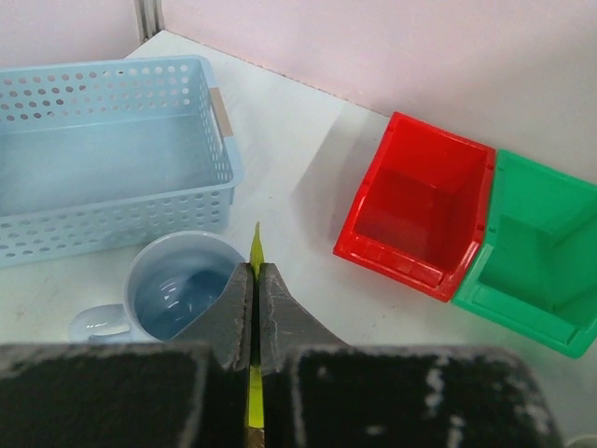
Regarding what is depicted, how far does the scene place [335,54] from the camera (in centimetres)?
57.0

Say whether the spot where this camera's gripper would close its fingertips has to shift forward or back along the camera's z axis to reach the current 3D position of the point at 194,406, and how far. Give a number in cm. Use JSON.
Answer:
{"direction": "back", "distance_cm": 11.5}

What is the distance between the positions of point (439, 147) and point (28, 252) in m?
0.445

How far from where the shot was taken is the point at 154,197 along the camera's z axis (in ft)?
1.113

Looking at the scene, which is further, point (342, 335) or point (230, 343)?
point (342, 335)

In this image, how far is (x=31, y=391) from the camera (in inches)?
1.19

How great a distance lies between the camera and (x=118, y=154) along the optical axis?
46.6 centimetres

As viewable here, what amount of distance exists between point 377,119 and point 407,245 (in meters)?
0.218

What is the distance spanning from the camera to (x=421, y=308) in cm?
42.0

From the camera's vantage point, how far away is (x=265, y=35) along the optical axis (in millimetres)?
589

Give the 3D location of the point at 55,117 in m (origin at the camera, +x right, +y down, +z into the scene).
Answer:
(-0.295, -0.130, 0.460)

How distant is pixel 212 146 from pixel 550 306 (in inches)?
15.94

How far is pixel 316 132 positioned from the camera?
0.551 m

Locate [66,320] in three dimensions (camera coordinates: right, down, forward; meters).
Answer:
(-0.211, 0.088, 0.347)

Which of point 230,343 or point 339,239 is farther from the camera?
point 339,239

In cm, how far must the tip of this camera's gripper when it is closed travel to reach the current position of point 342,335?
26.1

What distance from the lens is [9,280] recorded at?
0.357 meters

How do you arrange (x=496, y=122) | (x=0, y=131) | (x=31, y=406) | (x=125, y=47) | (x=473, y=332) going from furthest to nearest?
(x=125, y=47) > (x=496, y=122) > (x=0, y=131) > (x=473, y=332) > (x=31, y=406)

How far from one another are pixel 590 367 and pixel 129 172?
52.4 centimetres

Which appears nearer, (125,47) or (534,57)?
(534,57)

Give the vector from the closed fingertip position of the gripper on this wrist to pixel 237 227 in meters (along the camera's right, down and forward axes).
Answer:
(-0.053, -0.016, 0.291)

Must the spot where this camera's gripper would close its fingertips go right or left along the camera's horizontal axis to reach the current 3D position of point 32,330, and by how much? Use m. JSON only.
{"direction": "left", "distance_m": 0.223}

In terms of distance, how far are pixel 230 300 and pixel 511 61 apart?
1.698 ft

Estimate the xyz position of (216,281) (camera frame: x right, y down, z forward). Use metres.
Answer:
(-0.069, 0.048, 0.332)

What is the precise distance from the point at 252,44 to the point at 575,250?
1.632 ft

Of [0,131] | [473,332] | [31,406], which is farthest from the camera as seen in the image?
[0,131]

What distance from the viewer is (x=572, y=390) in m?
0.397
